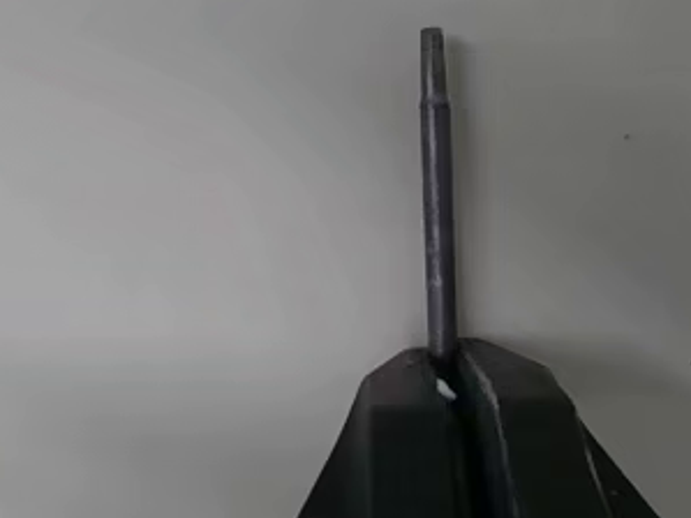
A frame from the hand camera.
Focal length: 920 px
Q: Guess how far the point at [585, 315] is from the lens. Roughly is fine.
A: Estimated at 0.10 m.
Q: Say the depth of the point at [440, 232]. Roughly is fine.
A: Depth: 0.10 m.
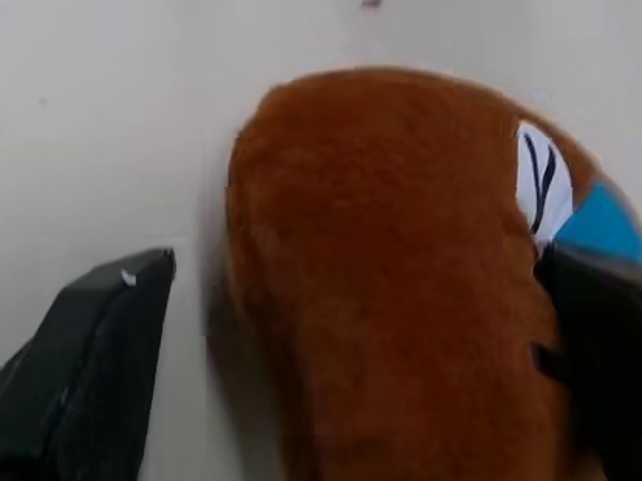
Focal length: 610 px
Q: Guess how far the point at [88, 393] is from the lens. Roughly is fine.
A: Estimated at 0.07 m.
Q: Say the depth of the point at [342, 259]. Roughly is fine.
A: Depth: 0.08 m.
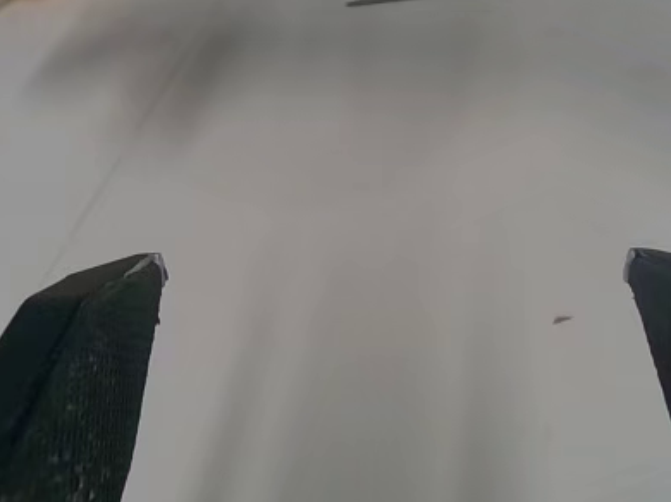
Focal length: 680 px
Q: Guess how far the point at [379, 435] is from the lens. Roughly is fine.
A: Estimated at 0.23 m.
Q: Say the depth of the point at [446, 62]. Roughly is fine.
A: Depth: 0.35 m.
